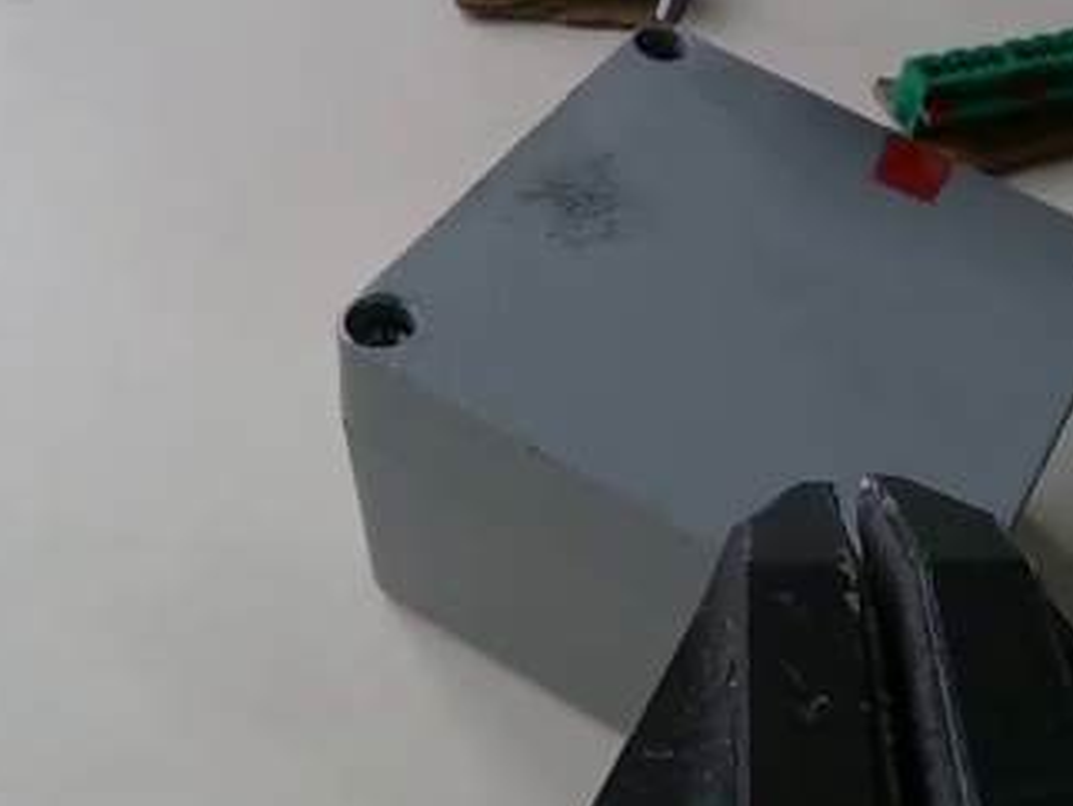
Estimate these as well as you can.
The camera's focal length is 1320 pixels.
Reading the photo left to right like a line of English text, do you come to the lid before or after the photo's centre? after
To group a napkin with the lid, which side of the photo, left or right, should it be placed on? right
